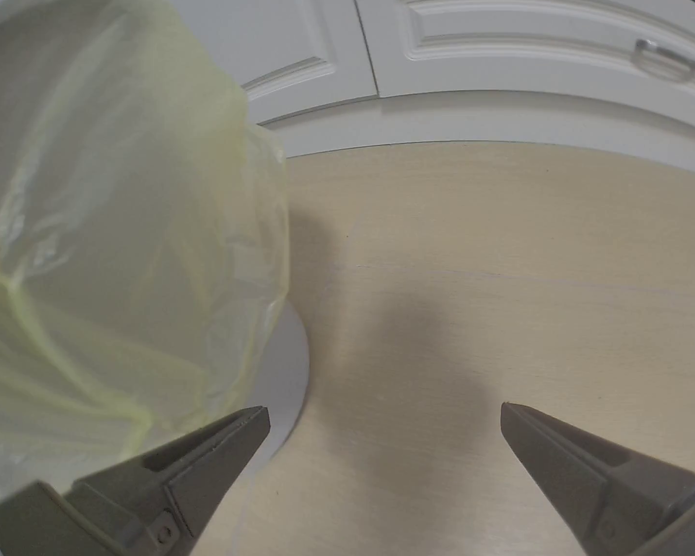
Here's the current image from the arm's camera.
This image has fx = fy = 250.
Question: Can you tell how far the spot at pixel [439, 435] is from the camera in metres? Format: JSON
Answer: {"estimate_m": 0.136}

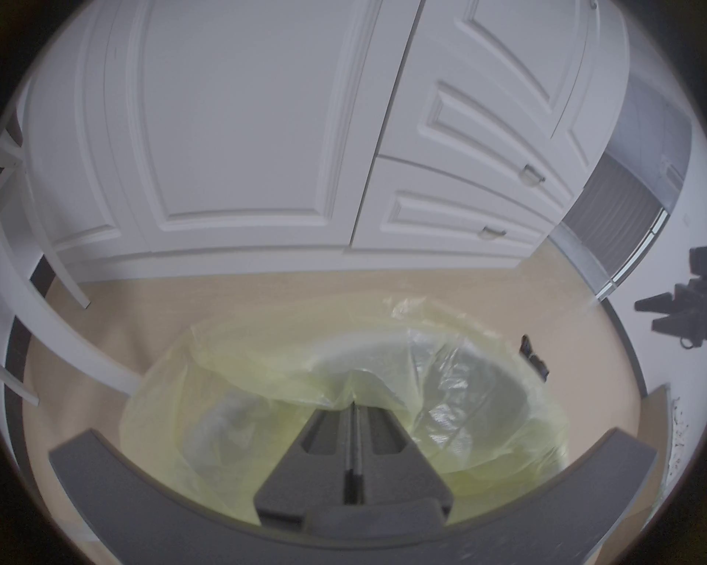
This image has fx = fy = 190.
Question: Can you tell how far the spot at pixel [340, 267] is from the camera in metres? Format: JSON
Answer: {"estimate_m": 0.446}

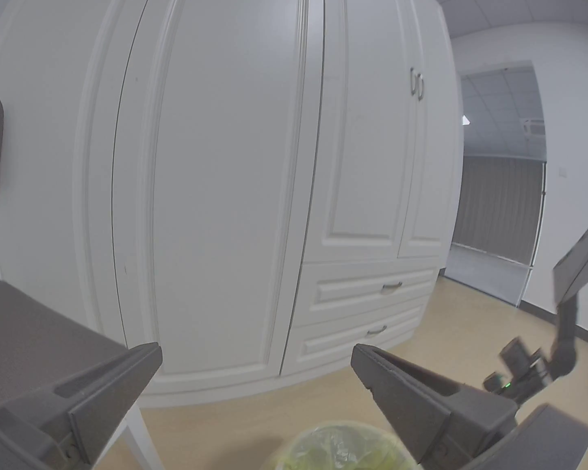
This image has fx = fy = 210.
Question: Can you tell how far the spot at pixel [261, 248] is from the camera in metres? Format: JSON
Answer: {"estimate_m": 0.441}

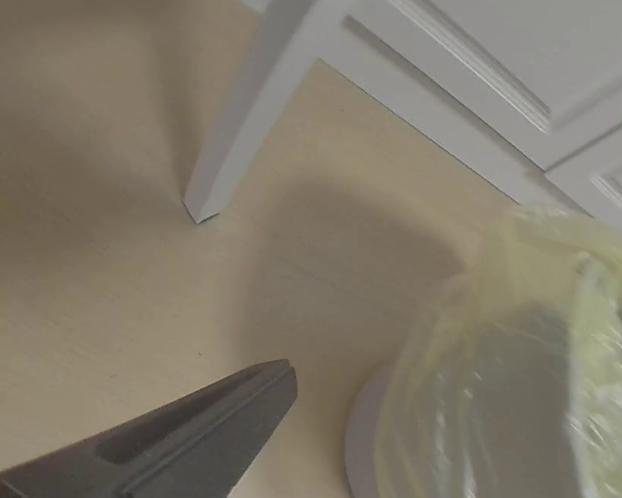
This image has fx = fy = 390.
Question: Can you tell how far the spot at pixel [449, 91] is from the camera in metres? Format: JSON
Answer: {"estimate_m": 0.432}

